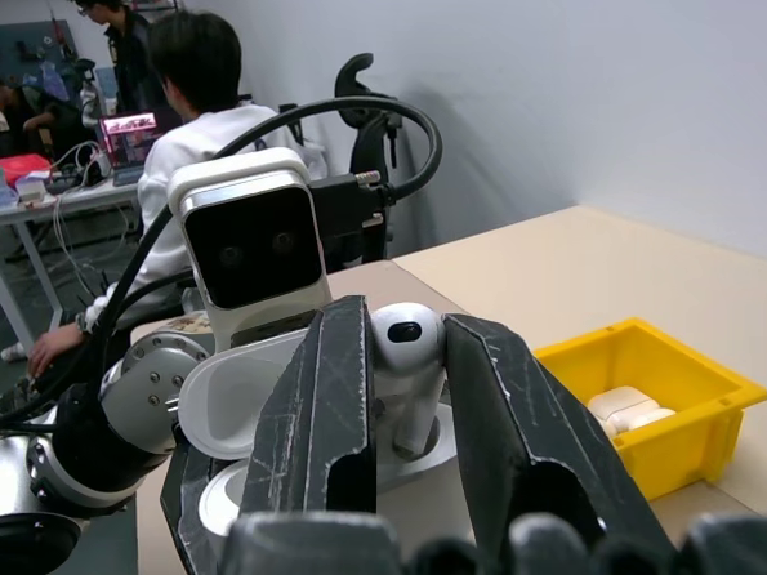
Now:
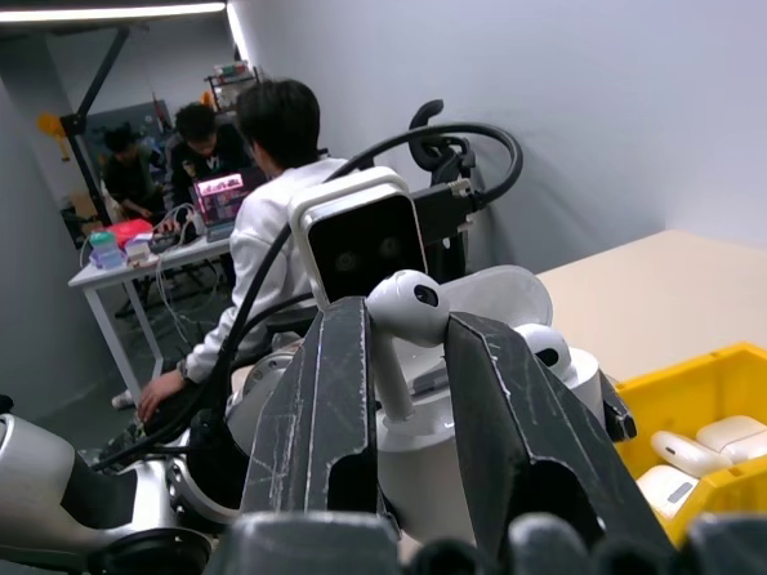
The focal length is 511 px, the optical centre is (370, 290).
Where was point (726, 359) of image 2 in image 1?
[619, 333]
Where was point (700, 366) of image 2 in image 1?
[596, 340]
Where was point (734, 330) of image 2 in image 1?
[628, 304]
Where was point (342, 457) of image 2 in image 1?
on the gripper
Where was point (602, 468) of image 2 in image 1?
on the gripper
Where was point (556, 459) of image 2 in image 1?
on the gripper
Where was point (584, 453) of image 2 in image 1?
on the gripper
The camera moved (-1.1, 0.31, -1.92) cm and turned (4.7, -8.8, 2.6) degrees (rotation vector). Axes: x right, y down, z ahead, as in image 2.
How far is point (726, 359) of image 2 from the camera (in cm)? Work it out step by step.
In image 1: (619, 333)
Lens distortion: small
Corrected for the turn = (619, 333) rotated by (-4.7, 8.8, -2.6) degrees = (731, 367)
Shift in y = 367 - 359 = 8 px, too small to triangulate
Estimated depth ≈ 37.9 cm
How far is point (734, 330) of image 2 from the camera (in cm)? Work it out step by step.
In image 1: (628, 304)
Lens distortion: small
Corrected for the turn = (628, 304) rotated by (-4.7, 8.8, -2.6) degrees = (739, 335)
Shift in x = 739 - 734 = 5 px, too small to triangulate
Estimated depth ≈ 54.5 cm
